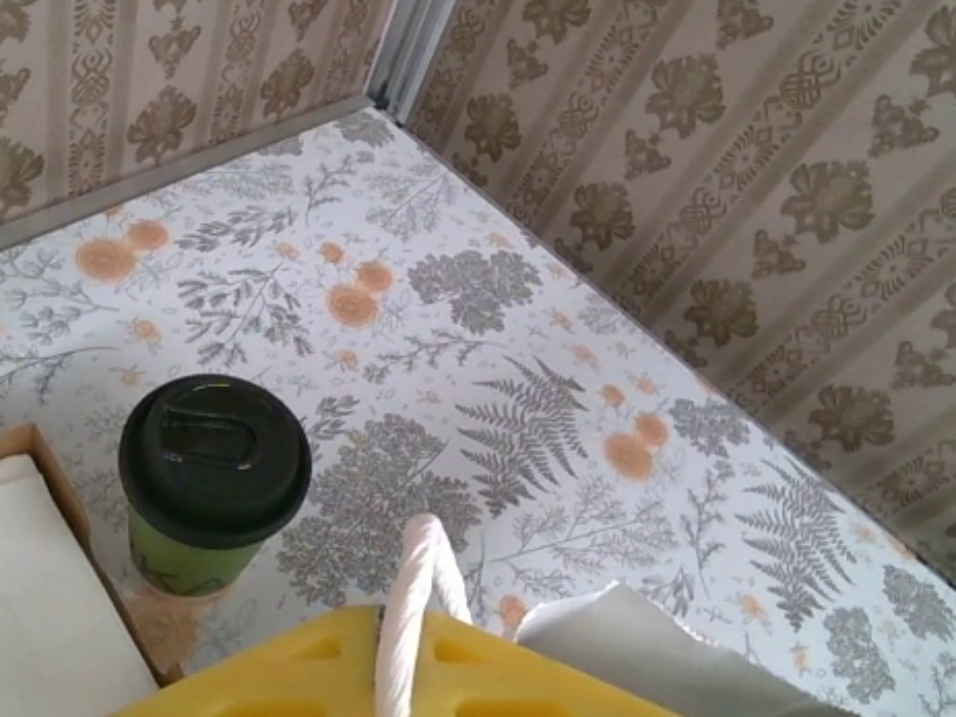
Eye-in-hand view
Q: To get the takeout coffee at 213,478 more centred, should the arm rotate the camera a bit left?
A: yes
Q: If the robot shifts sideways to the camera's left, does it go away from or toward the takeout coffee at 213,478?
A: toward
